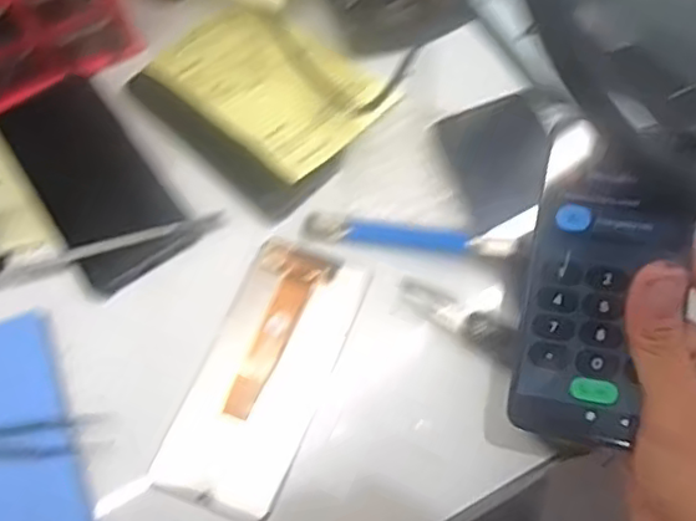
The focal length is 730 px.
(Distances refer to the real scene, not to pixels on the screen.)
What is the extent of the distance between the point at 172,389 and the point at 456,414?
167 mm

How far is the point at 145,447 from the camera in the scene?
1.363ft

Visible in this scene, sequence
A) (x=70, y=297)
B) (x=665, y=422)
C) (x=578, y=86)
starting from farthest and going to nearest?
1. (x=578, y=86)
2. (x=70, y=297)
3. (x=665, y=422)

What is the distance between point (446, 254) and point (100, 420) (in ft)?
0.729

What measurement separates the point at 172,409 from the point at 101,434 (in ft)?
0.134

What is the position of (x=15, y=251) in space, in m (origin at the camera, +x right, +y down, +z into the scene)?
(-0.211, -0.006, 0.474)

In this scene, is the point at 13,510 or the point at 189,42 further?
the point at 189,42

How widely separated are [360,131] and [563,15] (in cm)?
18.0

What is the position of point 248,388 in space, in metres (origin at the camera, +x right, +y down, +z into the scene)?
(-0.057, 0.074, 0.426)

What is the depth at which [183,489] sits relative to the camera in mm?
403

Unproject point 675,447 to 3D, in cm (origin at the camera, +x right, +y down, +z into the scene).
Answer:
(13.5, 7.7, 29.9)

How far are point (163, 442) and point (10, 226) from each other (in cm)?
17.3

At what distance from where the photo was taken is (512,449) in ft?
1.316

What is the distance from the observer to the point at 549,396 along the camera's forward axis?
33.2cm

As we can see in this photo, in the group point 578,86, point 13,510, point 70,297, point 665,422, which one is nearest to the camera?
point 665,422

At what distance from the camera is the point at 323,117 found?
496mm

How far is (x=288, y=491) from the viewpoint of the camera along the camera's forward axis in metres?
0.402

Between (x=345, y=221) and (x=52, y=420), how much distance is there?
206 mm

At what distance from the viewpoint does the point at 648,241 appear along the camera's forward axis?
34.6 cm

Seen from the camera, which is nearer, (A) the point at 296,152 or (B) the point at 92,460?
(B) the point at 92,460

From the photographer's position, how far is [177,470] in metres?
0.409

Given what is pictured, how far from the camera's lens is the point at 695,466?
29.6 cm

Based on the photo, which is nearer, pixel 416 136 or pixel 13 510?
pixel 13 510
